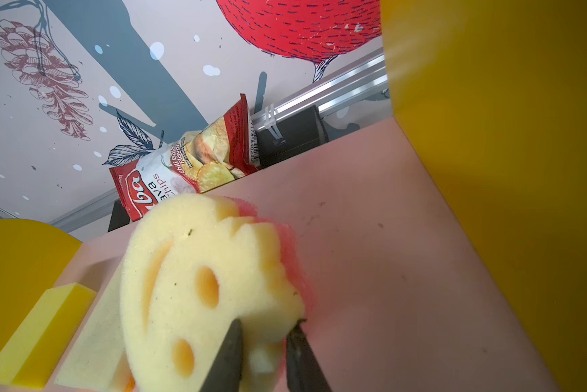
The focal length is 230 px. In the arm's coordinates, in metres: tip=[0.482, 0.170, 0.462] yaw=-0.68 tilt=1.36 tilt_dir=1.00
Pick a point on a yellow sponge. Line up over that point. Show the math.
Yellow sponge: pixel (27, 359)
Going straight down, the gripper lands at: (262, 330)
Error right in the image ≈ -0.250 m
Error up in the image ≈ 0.034 m (measured parallel to the ground, though from here the point appears below the landing spot)
Image right, in the arm's axes = (cos(yaw), sin(yaw)) = (cos(-0.68), sin(-0.68)) = (0.778, -0.629)
Image up, in the arm's axes = (-sin(yaw), cos(yaw)) = (0.629, 0.778)
Move = error right × image right + error up × image up = -0.250 × (0.778, -0.629) + 0.034 × (0.629, 0.778) = (-0.173, 0.184) m
Goal = tip + move = (0.482, 0.170) + (-0.173, 0.184) = (0.309, 0.354) m
Length of the move = √((-0.173)² + 0.184²) = 0.253 m
Lined up before the move (within 0.02 m)? 0.253 ≥ 0.02, so no
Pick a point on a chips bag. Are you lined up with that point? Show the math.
Chips bag: pixel (212, 157)
Going straight down, the gripper lands at: (262, 330)
Error right in the image ≈ -0.072 m
Error up in the image ≈ 0.203 m
Image right, in the arm's axes = (cos(yaw), sin(yaw)) = (cos(-0.68), sin(-0.68)) = (0.778, -0.629)
Image up, in the arm's axes = (-sin(yaw), cos(yaw)) = (0.629, 0.778)
Move = error right × image right + error up × image up = -0.072 × (0.778, -0.629) + 0.203 × (0.629, 0.778) = (0.072, 0.203) m
Goal = tip + move = (0.482, 0.170) + (0.072, 0.203) = (0.554, 0.373) m
Length of the move = √(0.072² + 0.203²) = 0.215 m
Lined up (within 0.02 m)? 0.215 ≥ 0.02, so no
